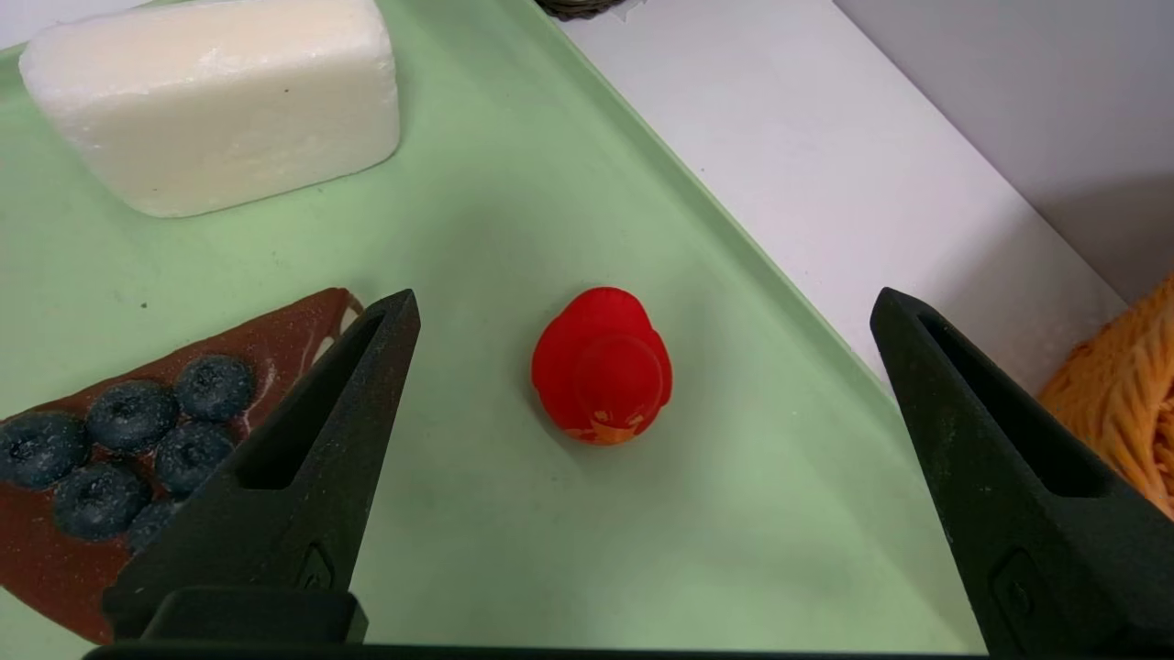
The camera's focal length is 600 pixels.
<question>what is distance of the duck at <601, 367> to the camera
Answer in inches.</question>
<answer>About 6.7 inches.</answer>
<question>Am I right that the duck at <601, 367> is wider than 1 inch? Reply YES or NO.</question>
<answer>YES</answer>
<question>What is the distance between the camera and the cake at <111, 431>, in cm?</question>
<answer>I'd say 12.4 centimeters.</answer>
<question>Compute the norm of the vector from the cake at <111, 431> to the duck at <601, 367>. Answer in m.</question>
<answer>Best guess: 0.115 meters.</answer>
